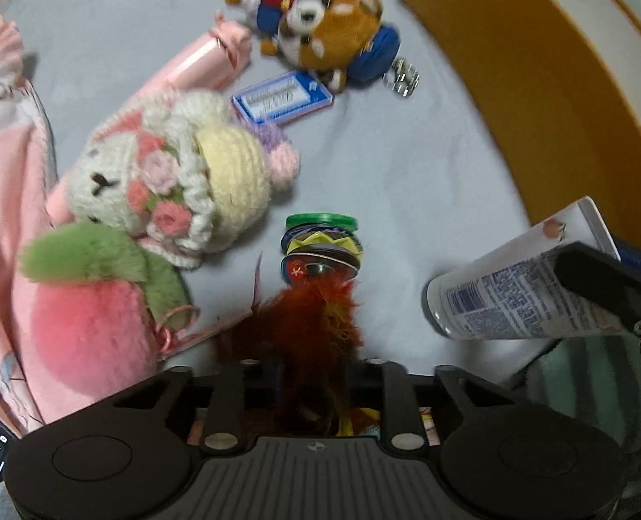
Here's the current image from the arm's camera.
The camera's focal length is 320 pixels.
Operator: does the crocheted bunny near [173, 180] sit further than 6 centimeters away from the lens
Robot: Yes.
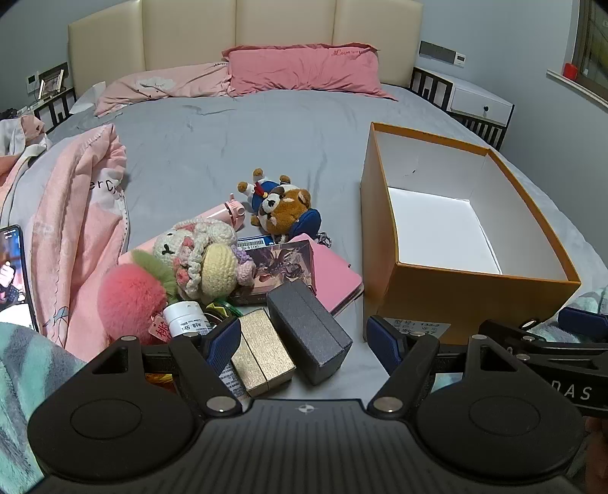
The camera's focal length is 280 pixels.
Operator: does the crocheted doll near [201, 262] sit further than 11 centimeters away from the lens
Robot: Yes.
